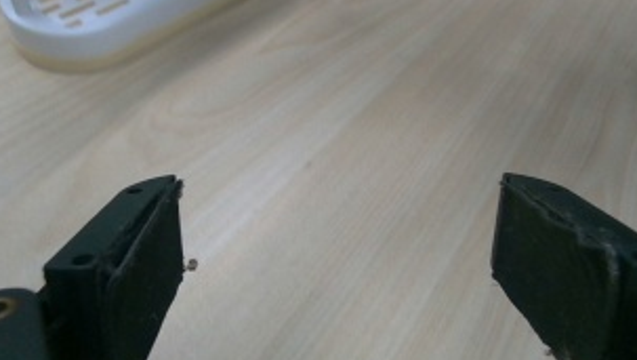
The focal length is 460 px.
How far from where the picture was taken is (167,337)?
6.45 inches

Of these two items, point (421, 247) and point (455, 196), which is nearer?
point (421, 247)

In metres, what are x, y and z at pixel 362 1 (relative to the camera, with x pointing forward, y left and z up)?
(0.320, -0.031, 0.126)

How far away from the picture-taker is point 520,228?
0.289ft

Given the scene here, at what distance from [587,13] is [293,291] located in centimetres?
34.5

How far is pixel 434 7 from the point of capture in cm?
33.2

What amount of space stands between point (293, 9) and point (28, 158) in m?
0.182

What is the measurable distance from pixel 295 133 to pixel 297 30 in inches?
3.44

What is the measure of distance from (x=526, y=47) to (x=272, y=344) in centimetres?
27.3

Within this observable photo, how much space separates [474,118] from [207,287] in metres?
0.179

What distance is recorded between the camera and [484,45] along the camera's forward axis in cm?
31.5

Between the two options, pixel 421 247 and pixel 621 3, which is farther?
pixel 621 3

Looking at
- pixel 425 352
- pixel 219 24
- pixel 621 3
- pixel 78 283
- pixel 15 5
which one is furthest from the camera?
pixel 621 3

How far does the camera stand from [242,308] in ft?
0.575

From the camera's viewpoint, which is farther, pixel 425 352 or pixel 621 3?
pixel 621 3

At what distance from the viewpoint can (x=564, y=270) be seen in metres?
0.077

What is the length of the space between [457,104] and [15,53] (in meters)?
0.244

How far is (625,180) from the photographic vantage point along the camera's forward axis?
0.262m

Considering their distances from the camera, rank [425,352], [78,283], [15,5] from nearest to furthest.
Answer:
[78,283]
[425,352]
[15,5]

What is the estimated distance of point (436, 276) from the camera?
0.201m

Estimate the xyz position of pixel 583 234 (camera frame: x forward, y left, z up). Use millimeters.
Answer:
(73, -42, -9)

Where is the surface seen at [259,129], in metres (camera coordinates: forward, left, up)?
(0.230, 0.030, 0.026)

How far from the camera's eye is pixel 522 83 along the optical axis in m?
0.297
